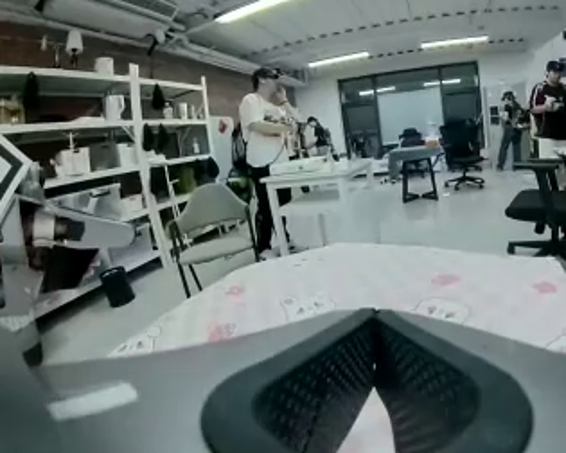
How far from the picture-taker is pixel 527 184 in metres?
2.749

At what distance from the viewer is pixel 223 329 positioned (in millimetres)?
394

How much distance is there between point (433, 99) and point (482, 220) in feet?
9.906

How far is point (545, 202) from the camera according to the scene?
93.4cm

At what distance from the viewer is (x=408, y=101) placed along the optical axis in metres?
4.180

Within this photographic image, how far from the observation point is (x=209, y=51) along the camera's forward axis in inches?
139.08

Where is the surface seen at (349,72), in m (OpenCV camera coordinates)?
(1.118, -2.915, 4.513)

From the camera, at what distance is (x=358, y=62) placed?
4384mm

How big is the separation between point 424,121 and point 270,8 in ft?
10.629

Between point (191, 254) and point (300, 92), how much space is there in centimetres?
442.6

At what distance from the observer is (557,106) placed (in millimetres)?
1568

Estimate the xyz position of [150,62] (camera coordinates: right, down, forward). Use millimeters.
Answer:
(-1878, -2003, 3220)

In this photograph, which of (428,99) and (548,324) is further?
(428,99)

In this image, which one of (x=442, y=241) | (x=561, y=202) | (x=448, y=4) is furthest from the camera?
(x=448, y=4)

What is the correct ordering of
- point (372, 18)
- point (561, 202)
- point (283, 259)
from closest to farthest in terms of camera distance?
1. point (283, 259)
2. point (561, 202)
3. point (372, 18)

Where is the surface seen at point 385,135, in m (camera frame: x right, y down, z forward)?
(1.851, -1.691, 4.582)

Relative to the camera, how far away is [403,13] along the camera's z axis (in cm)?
294.9

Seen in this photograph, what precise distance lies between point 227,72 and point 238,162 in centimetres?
317.6

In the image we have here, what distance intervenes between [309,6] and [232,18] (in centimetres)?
118.2

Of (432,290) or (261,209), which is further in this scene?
(261,209)

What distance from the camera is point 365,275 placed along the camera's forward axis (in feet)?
1.477

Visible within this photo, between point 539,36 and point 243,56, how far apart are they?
5.789 meters

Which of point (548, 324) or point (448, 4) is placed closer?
point (548, 324)
